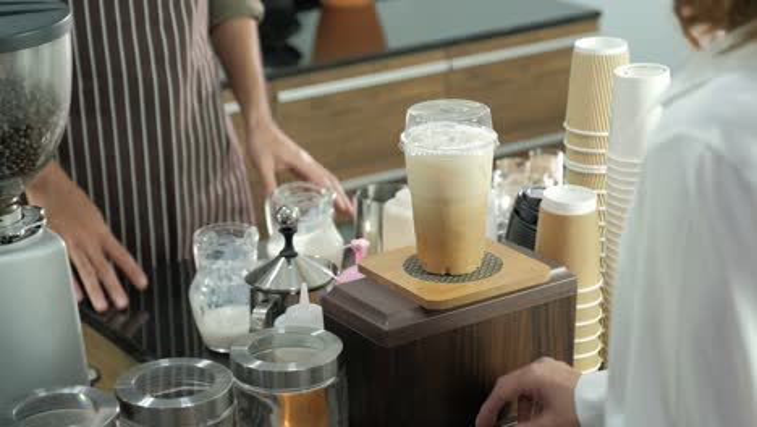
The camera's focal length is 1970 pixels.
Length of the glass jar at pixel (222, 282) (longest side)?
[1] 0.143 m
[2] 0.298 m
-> 1
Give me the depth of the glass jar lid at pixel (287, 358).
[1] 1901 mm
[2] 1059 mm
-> 1
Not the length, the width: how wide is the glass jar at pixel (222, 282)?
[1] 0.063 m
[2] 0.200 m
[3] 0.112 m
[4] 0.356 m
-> 1
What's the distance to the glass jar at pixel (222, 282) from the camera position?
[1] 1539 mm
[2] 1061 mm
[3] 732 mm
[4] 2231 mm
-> 4
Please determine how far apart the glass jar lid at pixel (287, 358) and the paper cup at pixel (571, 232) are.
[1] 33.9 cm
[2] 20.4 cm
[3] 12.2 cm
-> 1
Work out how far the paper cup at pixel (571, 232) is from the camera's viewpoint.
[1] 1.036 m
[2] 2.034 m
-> 2
